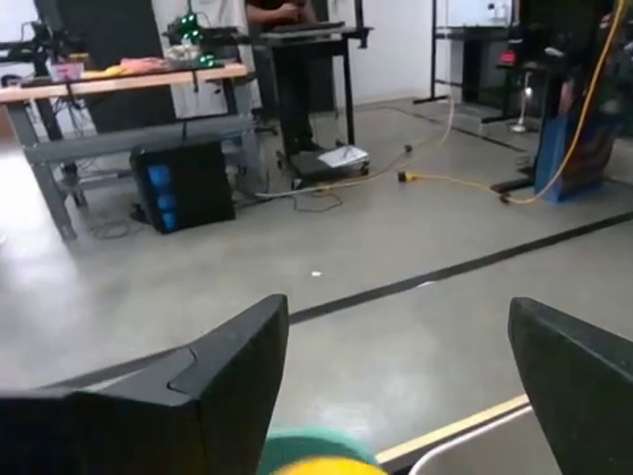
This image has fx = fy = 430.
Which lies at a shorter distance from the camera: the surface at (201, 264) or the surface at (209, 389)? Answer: The surface at (209, 389)
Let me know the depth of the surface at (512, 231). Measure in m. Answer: 2.14 m
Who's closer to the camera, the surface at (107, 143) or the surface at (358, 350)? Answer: The surface at (358, 350)
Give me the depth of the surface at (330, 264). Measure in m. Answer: 2.05 m
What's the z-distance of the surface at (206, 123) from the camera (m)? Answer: 2.76 m
